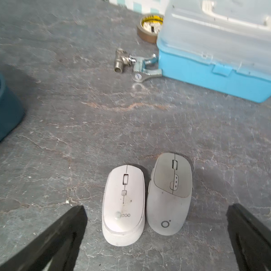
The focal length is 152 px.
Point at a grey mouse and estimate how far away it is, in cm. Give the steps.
Pixel: (169, 194)
Endpoints: (148, 191), (191, 196)
Span in pixels = sqrt((191 - 148)**2 + (196 - 191)**2) = 43 px
Physical span ~ 6.2 cm
Distance from the camera = focal length * physical span / span in pixels = 152 * 6.2 / 43 = 21.9 cm
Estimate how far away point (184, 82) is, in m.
0.36
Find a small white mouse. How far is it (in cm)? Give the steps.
Pixel: (123, 206)
Endpoints: (102, 205), (145, 206)
Span in pixels = sqrt((145 - 102)**2 + (206 - 205)**2) = 43 px
Physical span ~ 5.8 cm
Distance from the camera = focal length * physical span / span in pixels = 152 * 5.8 / 43 = 20.5 cm
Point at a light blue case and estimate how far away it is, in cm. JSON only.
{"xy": [220, 73], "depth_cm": 30.5}
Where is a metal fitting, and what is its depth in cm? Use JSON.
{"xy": [123, 61], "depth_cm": 34.8}
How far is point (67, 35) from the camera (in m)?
0.40
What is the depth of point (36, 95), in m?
0.31
